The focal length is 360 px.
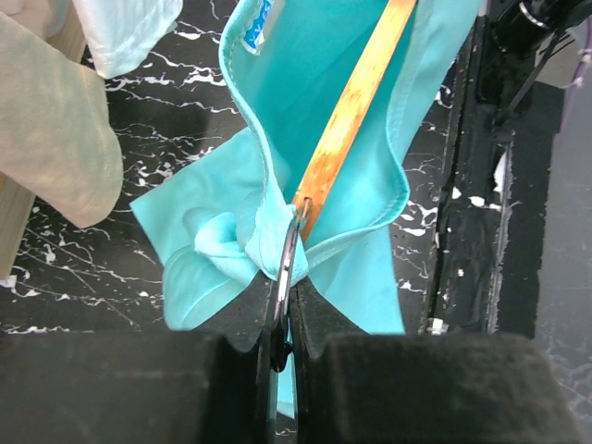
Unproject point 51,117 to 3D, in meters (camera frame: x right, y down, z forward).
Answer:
(-0.135, -0.061, 0.204)

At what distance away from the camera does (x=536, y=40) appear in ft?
1.420

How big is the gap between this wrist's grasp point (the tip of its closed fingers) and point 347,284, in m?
0.263

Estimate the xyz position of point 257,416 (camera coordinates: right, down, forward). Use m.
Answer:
(-0.005, 0.033, 0.062)

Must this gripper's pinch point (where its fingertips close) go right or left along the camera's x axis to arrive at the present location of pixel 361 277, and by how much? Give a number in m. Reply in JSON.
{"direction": "right", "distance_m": 0.082}

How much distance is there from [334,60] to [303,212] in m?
0.106

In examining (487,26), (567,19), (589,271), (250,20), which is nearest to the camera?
(250,20)

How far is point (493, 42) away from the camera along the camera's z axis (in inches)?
18.26

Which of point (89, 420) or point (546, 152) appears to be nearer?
point (89, 420)

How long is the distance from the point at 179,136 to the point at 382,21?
32.5 cm

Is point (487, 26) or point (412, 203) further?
point (487, 26)

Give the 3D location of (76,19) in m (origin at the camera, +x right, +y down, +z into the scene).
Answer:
(-0.243, -0.234, 0.409)

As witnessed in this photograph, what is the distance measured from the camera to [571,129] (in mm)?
460

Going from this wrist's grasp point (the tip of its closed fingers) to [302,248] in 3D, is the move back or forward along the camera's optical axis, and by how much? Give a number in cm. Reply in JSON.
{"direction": "back", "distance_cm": 3.1}

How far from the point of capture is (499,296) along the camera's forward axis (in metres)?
0.413

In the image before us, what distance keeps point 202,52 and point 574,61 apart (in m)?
0.486

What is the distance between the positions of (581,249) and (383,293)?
0.834 feet

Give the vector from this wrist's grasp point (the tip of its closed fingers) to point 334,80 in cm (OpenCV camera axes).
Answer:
(2.6, -9.7, 4.6)

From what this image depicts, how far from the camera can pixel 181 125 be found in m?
0.424

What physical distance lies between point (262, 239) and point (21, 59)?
170 mm

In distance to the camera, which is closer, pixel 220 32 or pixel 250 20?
pixel 250 20

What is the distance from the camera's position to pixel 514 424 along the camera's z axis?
0.029 metres

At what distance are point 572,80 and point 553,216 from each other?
0.624 feet

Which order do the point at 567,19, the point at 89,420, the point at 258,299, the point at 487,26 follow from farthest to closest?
the point at 487,26 > the point at 567,19 > the point at 258,299 > the point at 89,420

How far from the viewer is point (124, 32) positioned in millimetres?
246

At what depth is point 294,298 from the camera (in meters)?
0.103

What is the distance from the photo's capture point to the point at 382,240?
412mm
